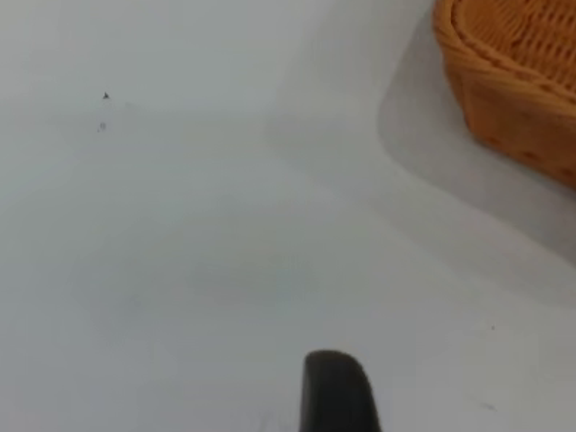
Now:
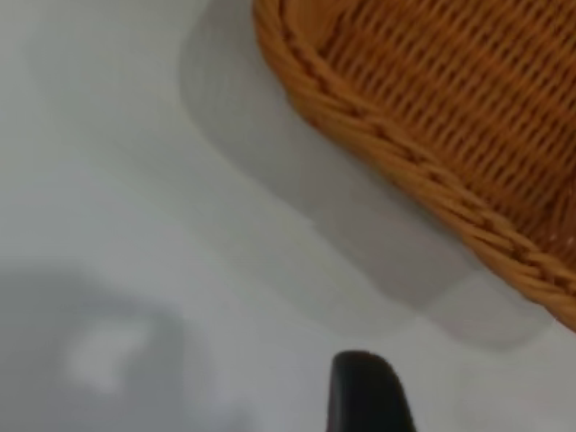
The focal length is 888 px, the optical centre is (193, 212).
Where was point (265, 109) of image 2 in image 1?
[450, 144]
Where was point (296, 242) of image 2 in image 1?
[495, 236]
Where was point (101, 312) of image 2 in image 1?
[343, 298]
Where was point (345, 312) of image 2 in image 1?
[550, 286]
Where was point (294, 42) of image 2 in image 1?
[467, 40]
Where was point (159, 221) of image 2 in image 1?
[379, 229]
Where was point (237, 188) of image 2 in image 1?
[438, 200]
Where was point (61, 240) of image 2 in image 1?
[305, 248]
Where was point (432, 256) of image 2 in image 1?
out of view
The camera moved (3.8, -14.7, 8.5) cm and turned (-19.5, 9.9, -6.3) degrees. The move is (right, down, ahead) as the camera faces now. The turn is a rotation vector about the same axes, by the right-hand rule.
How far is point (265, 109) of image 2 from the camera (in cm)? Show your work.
In image 1: (450, 144)
Lens distortion: small
With the camera's turn undone = (450, 144) rotated by (19.5, -9.9, 6.3) degrees = (327, -150)
Parallax in y = -150 − 109 = -259 px
Pixels from centre = -150 − 212 = -362 px
Depth = (focal length × move down − pixels from centre × move ahead) ÷ parallax = (888 × (-14.7) − (-362) × 8.5) ÷ (-259) = (-13053.6 − (-3077)) ÷ (-259) = -9976.6 ÷ (-259) = 38.5 cm
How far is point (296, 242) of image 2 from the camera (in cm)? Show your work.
In image 1: (495, 236)
Lens distortion: small
With the camera's turn undone = (495, 236) rotated by (19.5, -9.9, 6.3) degrees = (352, -45)
Parallax in y = -45 − 242 = -287 px
Pixels from centre = -45 − 212 = -257 px
Depth = (focal length × move down − pixels from centre × move ahead) ÷ parallax = (888 × (-14.7) − (-257) × 8.5) ÷ (-287) = (-13053.6 − (-2184.5)) ÷ (-287) = -10869.1 ÷ (-287) = 37.9 cm
